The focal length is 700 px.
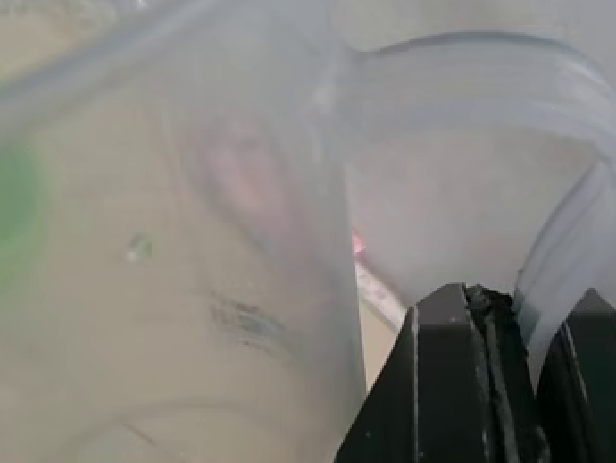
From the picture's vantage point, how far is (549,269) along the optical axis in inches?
2.85

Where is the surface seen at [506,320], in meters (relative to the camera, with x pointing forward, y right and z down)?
(0.072, 0.021, 0.009)

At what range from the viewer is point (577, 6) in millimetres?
586

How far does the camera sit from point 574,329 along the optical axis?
0.218 ft

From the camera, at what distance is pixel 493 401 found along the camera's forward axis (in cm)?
6.4

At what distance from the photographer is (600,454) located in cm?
5.6

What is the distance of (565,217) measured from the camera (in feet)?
0.25

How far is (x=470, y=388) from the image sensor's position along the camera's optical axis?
63mm

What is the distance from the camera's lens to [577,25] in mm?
592

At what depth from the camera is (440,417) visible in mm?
61
